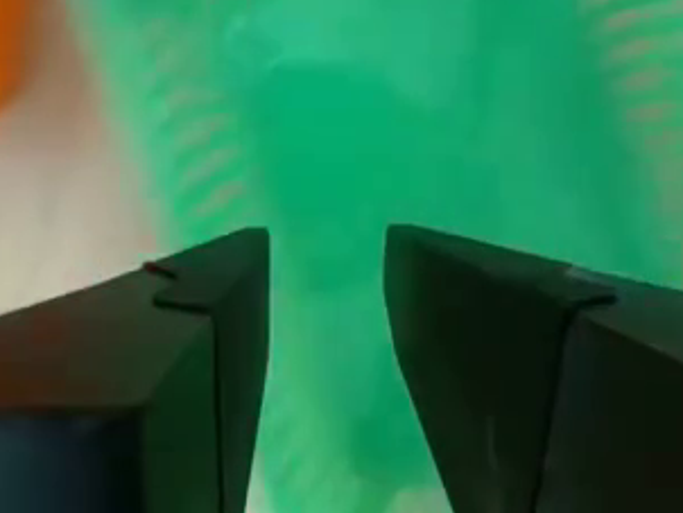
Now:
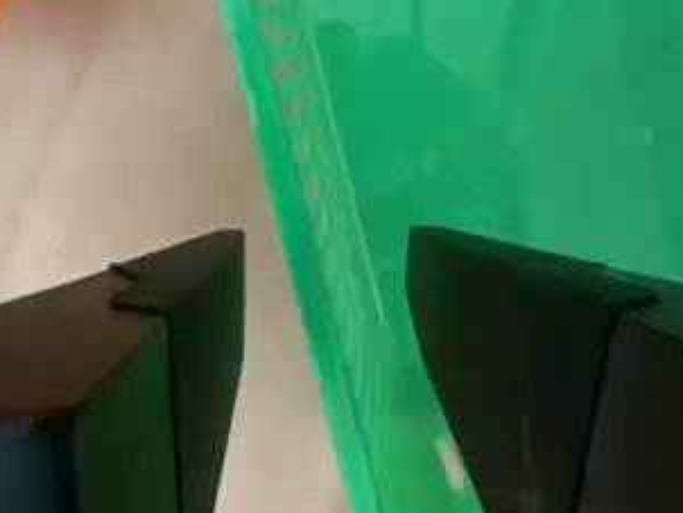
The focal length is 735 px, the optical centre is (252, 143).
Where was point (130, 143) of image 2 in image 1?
[105, 261]
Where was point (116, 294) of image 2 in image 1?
on the gripper
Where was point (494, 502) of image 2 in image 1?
on the gripper
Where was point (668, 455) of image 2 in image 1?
on the gripper
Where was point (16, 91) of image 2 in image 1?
out of view
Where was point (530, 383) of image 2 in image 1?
on the gripper
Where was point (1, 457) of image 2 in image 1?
on the gripper
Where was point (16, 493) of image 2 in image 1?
on the gripper
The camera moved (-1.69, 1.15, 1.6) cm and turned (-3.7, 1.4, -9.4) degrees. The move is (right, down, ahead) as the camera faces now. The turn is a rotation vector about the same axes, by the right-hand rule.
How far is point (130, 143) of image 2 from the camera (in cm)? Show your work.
Match in image 1: (105, 261)
Lens distortion: small
Without the rotation = (105, 261) rotated by (3.7, -1.4, 9.4) degrees = (74, 187)
Shift in x = 74 - 130 = -56 px
Pixels from centre = 74 - 252 = -178 px
Depth = (focal length · move right - pixels from centre · move ahead) / shift = (735 · (-1.69) - (-178) · 1.6) / (-56) = (-1242.15 - (-284.8)) / (-56) = -957.35 / (-56) = 17.1 cm
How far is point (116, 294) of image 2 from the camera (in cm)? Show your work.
Match in image 1: it moves with the camera, so can't triangulate
Depth ≈ 7.1 cm
